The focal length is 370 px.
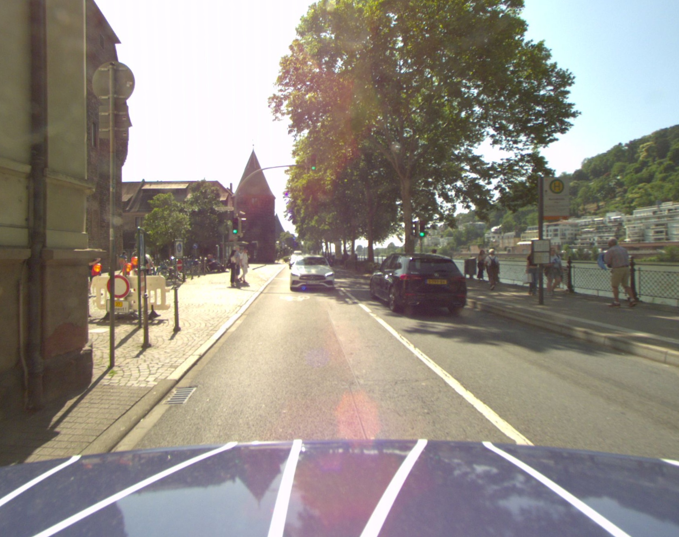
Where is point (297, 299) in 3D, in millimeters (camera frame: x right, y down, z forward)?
(-1587, 1105, 13288)

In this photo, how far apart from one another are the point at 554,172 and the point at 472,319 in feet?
52.6

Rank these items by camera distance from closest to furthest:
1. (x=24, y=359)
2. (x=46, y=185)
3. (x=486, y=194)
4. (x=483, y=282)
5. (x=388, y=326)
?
(x=24, y=359) < (x=46, y=185) < (x=388, y=326) < (x=483, y=282) < (x=486, y=194)

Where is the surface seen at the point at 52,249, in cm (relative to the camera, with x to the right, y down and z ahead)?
(-299, -20, 351)

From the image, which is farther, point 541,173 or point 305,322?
point 541,173

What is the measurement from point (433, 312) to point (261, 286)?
9.96 meters

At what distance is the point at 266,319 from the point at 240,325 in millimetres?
853

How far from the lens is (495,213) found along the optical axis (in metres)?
21.7

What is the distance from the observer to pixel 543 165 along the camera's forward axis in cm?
2098

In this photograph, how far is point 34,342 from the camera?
333 cm

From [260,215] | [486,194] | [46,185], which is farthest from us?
[260,215]

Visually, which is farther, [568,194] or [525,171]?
[525,171]

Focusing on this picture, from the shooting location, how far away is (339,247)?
63.3m

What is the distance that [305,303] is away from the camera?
12198mm

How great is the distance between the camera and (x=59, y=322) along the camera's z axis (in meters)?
3.62

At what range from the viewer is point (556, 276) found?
13310 mm

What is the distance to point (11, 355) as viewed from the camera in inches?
123

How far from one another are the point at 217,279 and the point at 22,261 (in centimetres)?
1732

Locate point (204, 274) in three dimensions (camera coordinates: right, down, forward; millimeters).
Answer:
(-9137, 425, 23715)

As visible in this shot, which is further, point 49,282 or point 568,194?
point 568,194

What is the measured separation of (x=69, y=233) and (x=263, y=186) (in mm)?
62085

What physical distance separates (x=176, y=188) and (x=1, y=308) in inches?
2844

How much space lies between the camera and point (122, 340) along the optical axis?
6.93m
